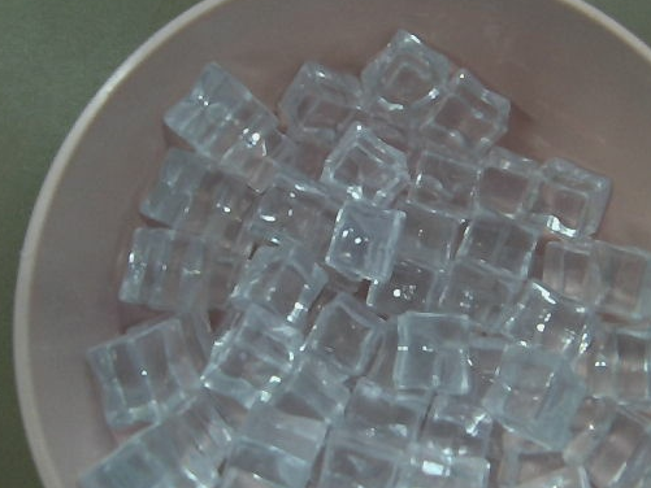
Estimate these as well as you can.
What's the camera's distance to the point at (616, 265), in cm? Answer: 19.7 cm
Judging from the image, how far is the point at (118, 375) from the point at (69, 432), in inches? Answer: 0.8 in
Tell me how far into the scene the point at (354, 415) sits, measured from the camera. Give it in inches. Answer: 7.5 in
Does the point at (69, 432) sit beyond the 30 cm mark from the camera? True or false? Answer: False
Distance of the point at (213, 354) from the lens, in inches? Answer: 7.6 in
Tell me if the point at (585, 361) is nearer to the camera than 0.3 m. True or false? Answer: True
